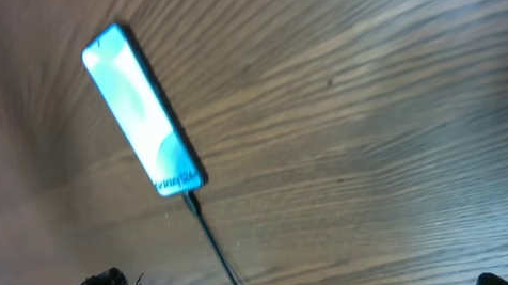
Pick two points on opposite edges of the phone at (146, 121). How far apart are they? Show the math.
Physical size ≈ 15.7 cm
Opposite edges: (100, 34), (183, 191)
Apparent size = √((183 − 100)² + (191 − 34)²) = 178 px
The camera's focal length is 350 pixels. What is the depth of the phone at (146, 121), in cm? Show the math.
Distance from the camera = focal length × physical size ÷ apparent size = 350 × 15.7 ÷ 178 = 30.9 cm
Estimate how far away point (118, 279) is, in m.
0.087
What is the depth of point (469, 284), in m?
0.246
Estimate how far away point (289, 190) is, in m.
0.285
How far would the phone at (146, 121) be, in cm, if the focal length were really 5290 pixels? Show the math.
Distance from the camera = focal length × physical size ÷ apparent size = 5290 × 15.7 ÷ 178 = 466.6 cm
